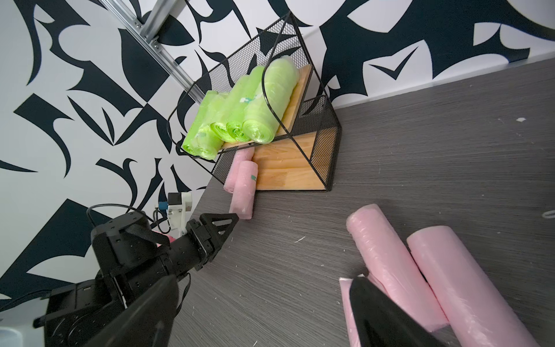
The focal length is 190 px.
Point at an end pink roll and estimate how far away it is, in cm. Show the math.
Location: (247, 172)
Edge pixels: (239, 218), (247, 160)
Size in pixels = sqrt((247 - 239)^2 + (218 - 160)^2) = 59 px
True size ≈ 13.8 cm
Distance from the camera = focal length * true size / size in pixels = 190 * 13.8 / 59 = 44.4 cm
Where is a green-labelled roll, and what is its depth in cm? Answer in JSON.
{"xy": [261, 124], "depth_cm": 27.7}
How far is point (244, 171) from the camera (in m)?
0.495
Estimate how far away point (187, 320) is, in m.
0.435
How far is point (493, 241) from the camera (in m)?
0.225
